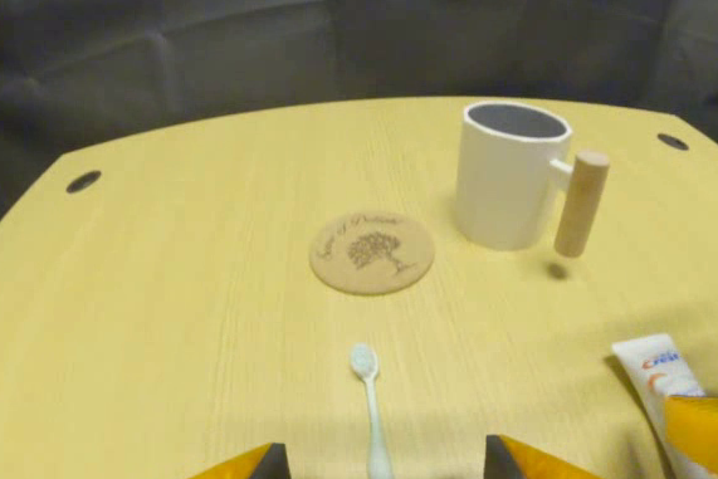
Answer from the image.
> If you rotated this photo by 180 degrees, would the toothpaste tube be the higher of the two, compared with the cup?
Yes.
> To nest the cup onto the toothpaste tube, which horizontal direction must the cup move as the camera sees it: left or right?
Right.
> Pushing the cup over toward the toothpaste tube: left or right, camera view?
Right.
